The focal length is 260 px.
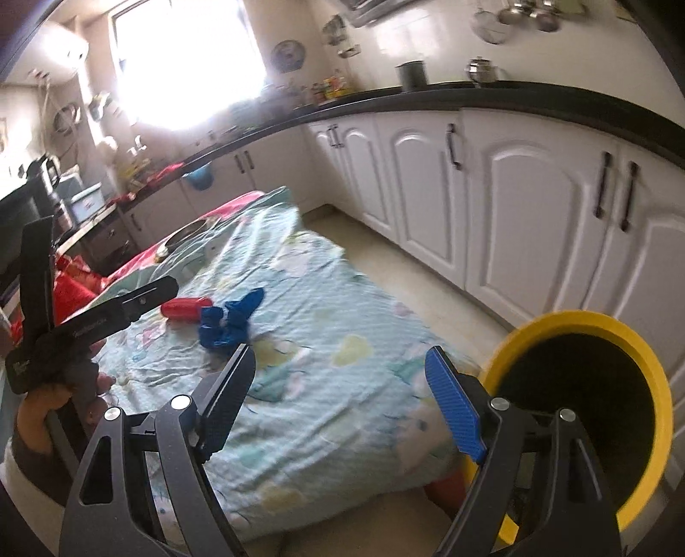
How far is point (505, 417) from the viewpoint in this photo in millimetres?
62

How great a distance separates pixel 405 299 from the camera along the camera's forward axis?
102.8cm

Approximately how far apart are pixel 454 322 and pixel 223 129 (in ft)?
6.658

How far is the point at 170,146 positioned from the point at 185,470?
2.270 metres

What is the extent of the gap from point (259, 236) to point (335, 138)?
964 mm

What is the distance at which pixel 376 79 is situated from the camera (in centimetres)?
136.4

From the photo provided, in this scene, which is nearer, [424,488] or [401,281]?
[424,488]

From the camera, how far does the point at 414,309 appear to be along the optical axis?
0.979 m

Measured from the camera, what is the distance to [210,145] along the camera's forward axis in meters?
1.671

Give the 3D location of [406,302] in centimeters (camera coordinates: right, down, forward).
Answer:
(25.9, 8.3, 101.4)

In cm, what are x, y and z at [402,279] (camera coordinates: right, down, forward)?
(26.7, -0.7, 111.5)

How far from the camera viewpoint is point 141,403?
0.210 m

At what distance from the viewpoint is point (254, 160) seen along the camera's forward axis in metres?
1.424

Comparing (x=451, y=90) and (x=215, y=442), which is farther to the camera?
(x=451, y=90)

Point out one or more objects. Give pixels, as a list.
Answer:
- yellow bin [599, 325]

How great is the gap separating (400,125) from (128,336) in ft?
2.911

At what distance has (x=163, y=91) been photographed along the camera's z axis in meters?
1.289

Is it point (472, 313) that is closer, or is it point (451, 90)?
point (451, 90)
